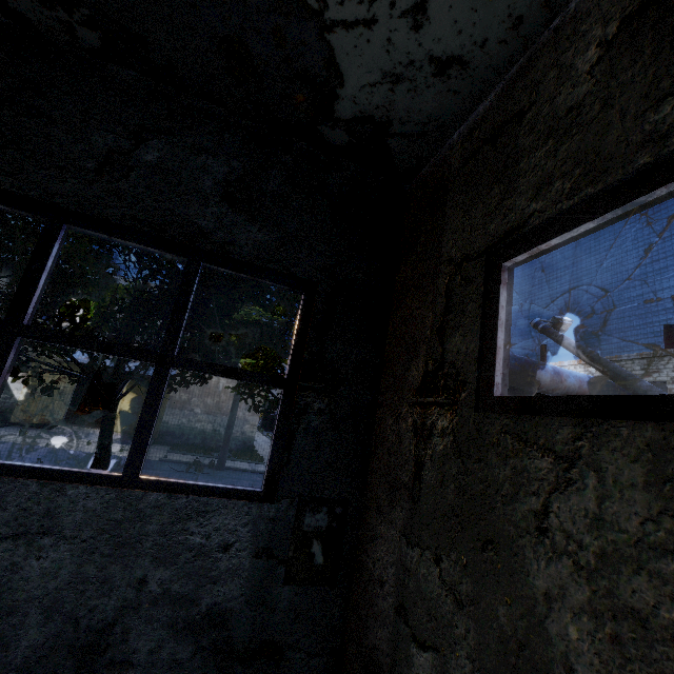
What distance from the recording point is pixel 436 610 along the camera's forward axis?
2.39m

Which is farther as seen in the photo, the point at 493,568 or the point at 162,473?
the point at 162,473

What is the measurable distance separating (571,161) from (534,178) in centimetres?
29

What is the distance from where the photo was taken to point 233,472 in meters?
18.2

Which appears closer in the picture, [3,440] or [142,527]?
[142,527]

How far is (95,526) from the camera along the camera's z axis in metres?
2.98

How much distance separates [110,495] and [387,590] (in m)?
2.63

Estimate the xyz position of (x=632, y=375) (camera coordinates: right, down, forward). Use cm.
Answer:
(578, 75, 660)

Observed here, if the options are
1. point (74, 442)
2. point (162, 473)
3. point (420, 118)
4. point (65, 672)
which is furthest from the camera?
point (74, 442)

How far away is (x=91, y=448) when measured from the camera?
17.9m

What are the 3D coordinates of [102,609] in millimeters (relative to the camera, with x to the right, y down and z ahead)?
(-2017, 2343, 2900)

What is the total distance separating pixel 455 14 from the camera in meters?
2.77

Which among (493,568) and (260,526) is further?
(260,526)

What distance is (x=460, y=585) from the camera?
2246mm

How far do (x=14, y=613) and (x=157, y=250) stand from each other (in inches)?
132

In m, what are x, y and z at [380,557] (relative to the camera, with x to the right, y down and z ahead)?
(0.42, 2.11, 3.22)

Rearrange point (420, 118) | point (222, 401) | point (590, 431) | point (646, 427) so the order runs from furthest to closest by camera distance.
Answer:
point (222, 401) > point (420, 118) > point (590, 431) > point (646, 427)

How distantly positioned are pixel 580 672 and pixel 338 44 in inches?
184

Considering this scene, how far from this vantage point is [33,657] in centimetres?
271

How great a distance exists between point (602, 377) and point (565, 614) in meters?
29.1

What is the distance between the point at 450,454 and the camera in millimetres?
2646

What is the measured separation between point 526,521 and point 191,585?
2998mm

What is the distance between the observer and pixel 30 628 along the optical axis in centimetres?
273
